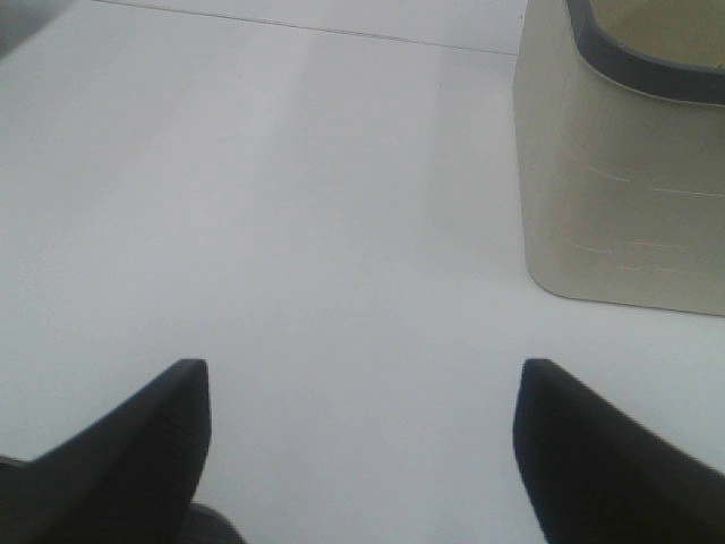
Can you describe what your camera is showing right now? I see a smooth, pale tabletop with a beige, dark-rimmed container at the upper right and two dark gripper fingers at the bottom.
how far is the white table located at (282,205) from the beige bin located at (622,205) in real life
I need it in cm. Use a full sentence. As the crow flies, the beige bin located at (622,205) to the white table located at (282,205) is 26.9 cm.
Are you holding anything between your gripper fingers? No, there is nothing between them.
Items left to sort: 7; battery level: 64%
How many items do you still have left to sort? 7 items
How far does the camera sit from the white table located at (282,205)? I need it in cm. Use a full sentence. The white table located at (282,205) has a depth from the camera of 49.2 cm.
